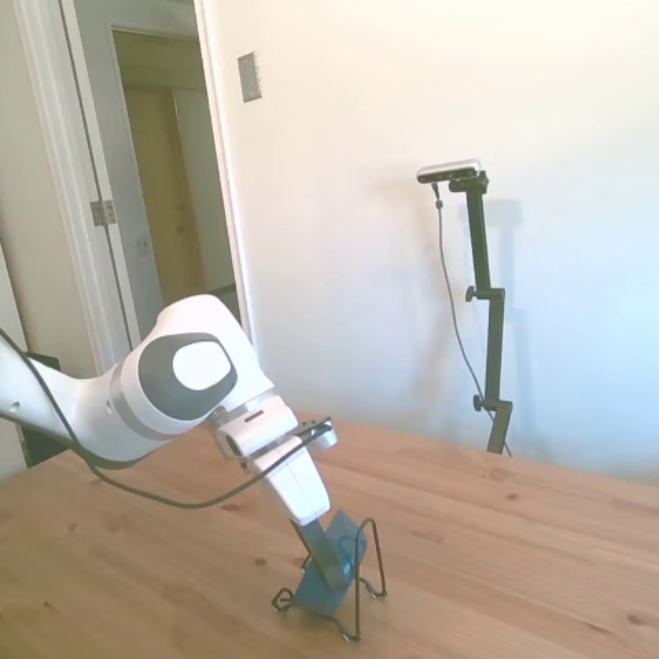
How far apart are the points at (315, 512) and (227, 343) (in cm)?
19.0
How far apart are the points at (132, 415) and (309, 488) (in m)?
0.17
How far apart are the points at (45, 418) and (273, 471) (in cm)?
22.4
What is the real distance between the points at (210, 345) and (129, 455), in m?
0.14
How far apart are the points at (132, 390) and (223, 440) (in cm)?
12.0
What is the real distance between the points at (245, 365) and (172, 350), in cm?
10.2
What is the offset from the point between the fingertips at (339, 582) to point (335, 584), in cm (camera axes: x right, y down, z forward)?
-0.5, -0.3, -0.9
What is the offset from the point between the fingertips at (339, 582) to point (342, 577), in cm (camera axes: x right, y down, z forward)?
0.2, -0.9, -0.7
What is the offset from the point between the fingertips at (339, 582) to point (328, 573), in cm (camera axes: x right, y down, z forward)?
-1.3, -1.5, -1.0
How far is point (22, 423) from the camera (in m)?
0.51
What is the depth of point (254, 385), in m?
0.57
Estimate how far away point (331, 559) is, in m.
0.57
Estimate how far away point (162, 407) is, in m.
0.48
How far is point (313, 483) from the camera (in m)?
0.50
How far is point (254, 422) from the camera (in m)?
0.53
